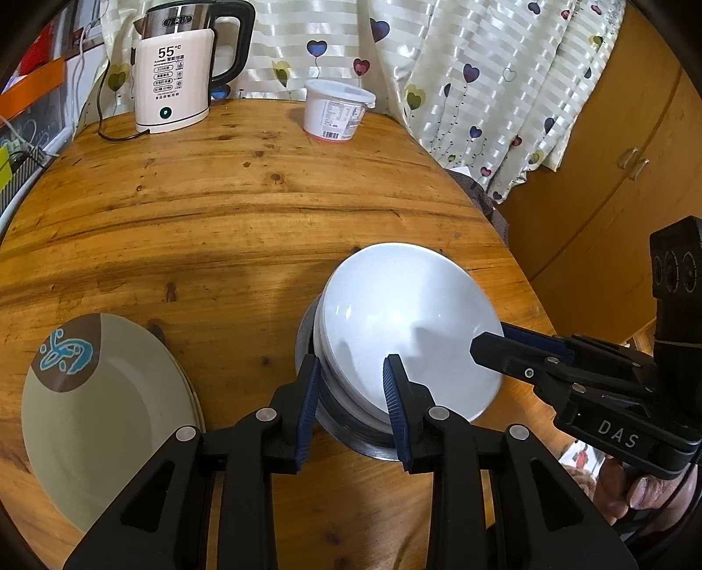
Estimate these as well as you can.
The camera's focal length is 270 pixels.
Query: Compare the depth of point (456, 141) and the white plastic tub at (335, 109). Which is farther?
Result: Point (456, 141), it's more distant.
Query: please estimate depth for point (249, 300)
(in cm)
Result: Approximately 19.8cm.
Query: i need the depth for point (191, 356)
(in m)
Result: 0.161m from the camera.
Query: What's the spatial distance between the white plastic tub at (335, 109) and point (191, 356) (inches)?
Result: ~14.7in
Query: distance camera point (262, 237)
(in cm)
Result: 23.6cm from the camera.
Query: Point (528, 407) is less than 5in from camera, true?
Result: no
